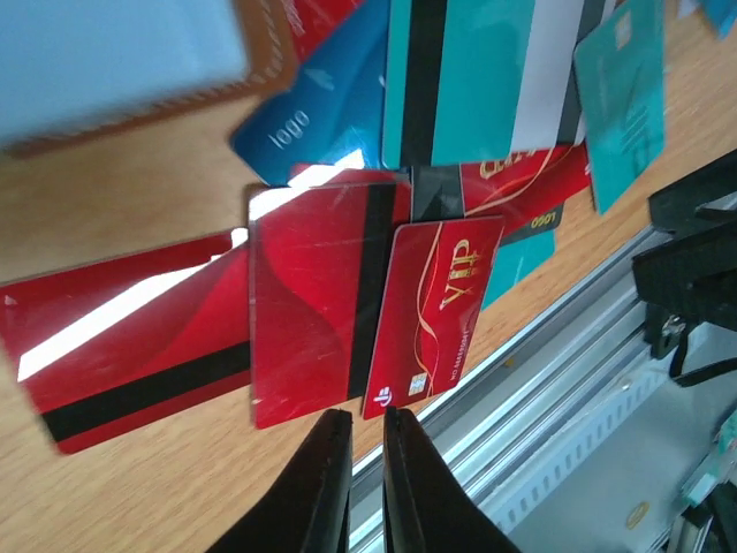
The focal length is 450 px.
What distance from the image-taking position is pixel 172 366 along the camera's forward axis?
13.0 cm

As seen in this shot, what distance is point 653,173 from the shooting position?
0.229 metres

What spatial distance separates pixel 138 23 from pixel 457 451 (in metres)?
0.223

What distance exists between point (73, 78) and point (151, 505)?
0.129m

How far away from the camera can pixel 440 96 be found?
5.44 inches

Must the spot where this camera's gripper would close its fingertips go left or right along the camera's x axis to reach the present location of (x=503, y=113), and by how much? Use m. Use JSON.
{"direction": "right", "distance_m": 0.047}

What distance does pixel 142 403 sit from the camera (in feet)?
0.426

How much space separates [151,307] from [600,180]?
0.629ft

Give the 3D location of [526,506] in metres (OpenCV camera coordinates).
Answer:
(0.111, 0.159, 0.305)

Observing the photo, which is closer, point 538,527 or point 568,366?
point 568,366

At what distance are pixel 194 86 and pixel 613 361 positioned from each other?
29.1 cm

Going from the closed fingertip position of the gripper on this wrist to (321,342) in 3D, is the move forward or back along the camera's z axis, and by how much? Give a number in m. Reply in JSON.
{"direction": "forward", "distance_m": 0.060}

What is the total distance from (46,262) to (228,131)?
5.2 cm

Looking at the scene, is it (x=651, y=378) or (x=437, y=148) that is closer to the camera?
(x=437, y=148)

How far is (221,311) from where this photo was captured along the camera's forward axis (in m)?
0.131

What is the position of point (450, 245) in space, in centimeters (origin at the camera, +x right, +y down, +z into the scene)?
(3.2, -1.0, 16.6)

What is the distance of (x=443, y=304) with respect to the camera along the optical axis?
0.179 m

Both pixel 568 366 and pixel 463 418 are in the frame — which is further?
pixel 568 366

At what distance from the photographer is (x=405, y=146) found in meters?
0.139

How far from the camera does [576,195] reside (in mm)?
202

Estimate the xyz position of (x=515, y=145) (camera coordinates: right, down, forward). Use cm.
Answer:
(5.5, -4.7, 16.4)

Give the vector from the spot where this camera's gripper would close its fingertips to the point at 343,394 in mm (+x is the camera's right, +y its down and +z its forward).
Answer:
(-9, 13, 77)

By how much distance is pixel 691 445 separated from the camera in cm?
48.2

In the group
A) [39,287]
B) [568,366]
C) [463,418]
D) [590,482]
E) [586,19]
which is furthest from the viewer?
[590,482]

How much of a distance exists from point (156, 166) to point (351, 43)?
0.059 meters

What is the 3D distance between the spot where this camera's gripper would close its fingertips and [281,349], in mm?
59

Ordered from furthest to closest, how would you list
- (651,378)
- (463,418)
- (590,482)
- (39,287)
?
(590,482) → (651,378) → (463,418) → (39,287)
